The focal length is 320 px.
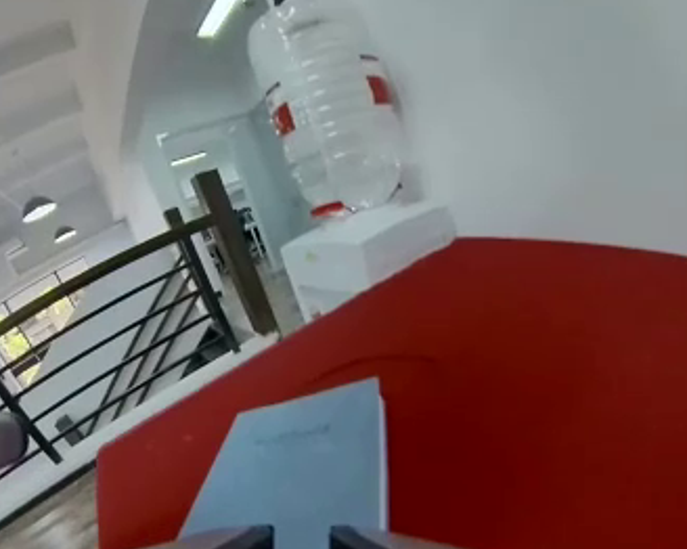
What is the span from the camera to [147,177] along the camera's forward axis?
12.328ft

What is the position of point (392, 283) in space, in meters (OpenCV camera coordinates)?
(0.084, 0.015, 0.555)

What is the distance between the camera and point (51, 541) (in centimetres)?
79.2

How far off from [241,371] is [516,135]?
0.618 m

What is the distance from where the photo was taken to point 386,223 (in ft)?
2.079

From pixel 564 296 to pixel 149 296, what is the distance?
10.848ft

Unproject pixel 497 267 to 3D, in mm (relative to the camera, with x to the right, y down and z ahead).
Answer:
(246, -20, 509)

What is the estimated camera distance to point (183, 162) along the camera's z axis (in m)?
4.492

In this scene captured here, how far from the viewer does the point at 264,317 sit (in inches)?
87.50

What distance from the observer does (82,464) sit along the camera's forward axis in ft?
4.210

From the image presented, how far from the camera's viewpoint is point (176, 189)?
13.226 feet

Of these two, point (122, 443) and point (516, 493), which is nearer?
point (516, 493)

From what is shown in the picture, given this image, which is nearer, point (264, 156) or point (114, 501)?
point (114, 501)

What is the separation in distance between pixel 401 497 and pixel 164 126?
5.141 m

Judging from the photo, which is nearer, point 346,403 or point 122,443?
point 346,403

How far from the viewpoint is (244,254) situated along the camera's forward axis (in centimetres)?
210.2

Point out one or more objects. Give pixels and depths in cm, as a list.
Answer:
- notebook (306, 455): 20.7 cm

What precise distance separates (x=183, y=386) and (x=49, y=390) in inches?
43.22
